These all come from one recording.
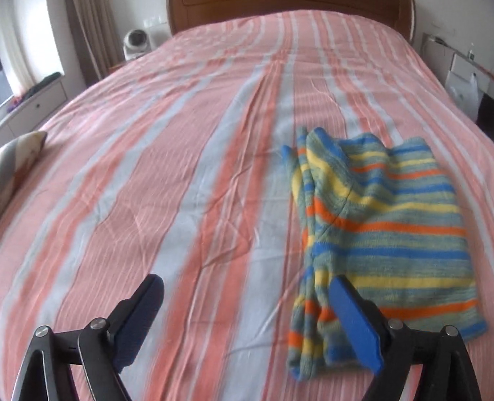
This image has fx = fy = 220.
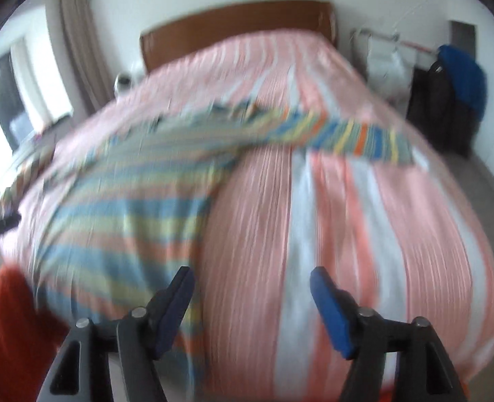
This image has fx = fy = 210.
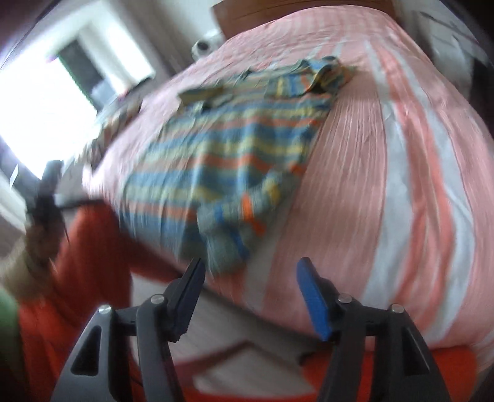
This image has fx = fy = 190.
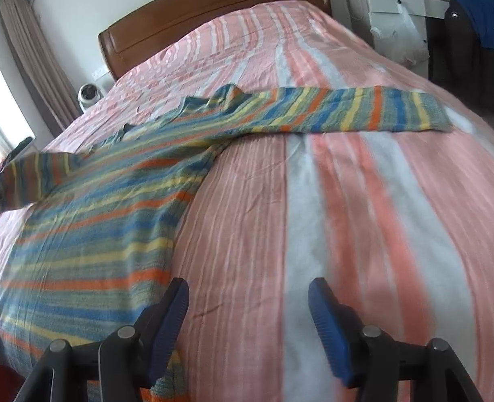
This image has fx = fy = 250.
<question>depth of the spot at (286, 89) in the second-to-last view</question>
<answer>294 mm</answer>
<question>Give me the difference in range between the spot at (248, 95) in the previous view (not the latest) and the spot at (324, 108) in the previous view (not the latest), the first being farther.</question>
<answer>93 mm</answer>
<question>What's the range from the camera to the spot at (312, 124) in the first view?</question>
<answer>296 mm</answer>
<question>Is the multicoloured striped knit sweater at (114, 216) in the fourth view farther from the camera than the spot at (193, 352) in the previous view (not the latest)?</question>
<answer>Nope</answer>
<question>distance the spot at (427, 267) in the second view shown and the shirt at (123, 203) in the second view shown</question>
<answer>347 mm</answer>
